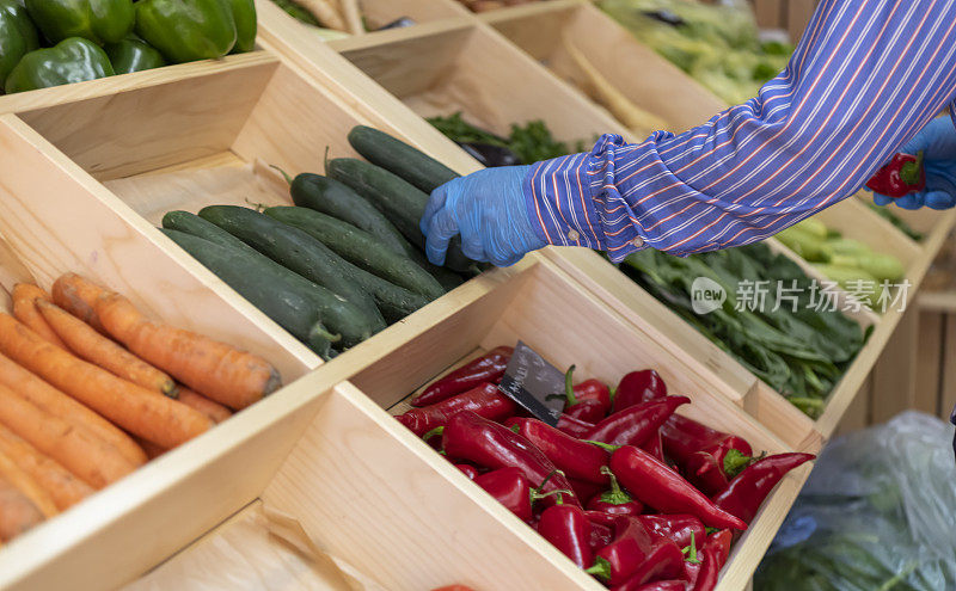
<question>Planning a pinch grasp: is the black price tag at (533, 383) narrower than the 3cm finger gap? (yes/no)</question>
<answer>No</answer>
<question>Please report the distance between the lens and the blue latex glove at (482, 217).</question>
<answer>118.9cm</answer>
<question>Pick the farther one: the black price tag at (533, 383) or the orange carrot at (189, 356).</question>
<answer>The black price tag</answer>
<question>I'm about to grab the blue latex glove at (482, 217). How wide is it?</question>
<answer>10.1cm</answer>
<question>need width of the orange carrot at (189, 356)</question>
<answer>3.8cm</answer>
<question>Tell me the distance from the viewpoint to the cucumber at (293, 253).</question>
<answer>114.1cm</answer>
